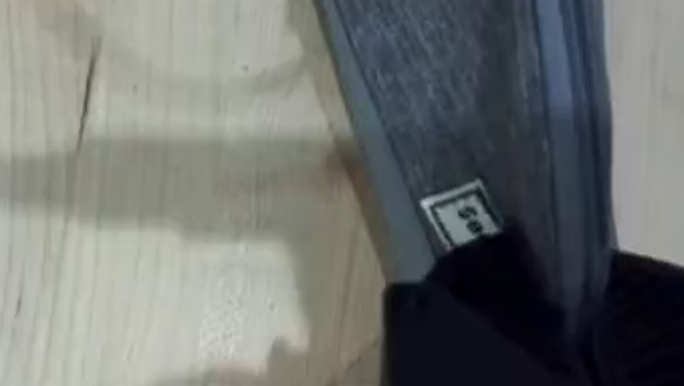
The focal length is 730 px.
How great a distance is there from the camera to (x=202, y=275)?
245 millimetres

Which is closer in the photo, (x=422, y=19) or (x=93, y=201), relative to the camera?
(x=422, y=19)

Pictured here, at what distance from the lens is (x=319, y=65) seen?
25.7cm

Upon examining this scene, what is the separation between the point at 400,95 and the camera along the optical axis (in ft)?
0.673

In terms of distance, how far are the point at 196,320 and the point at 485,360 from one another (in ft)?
0.425

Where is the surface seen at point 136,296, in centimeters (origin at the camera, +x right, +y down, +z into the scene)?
(-6.7, 3.4, 24.2)

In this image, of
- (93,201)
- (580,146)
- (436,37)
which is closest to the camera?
(580,146)

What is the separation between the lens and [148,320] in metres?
0.242

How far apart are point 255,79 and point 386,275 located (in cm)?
8.1

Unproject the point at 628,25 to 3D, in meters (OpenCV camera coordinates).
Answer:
(0.107, -0.062, 0.271)

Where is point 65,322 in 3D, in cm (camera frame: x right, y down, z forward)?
(-8.9, 4.2, 23.9)

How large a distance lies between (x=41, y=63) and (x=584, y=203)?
0.180 meters

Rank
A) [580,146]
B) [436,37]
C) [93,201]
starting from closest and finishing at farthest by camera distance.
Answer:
[580,146]
[436,37]
[93,201]

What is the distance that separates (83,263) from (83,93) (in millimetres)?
56

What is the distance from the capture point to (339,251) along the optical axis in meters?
0.251

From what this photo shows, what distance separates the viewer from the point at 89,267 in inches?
9.52

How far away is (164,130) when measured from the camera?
0.818 ft

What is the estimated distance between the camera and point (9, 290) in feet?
0.783

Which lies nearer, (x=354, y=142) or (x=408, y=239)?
(x=408, y=239)

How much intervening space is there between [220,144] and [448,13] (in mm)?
96

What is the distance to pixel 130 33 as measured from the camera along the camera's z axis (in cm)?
25.2

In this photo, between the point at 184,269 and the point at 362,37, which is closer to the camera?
the point at 362,37

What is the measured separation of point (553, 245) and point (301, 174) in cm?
10.8
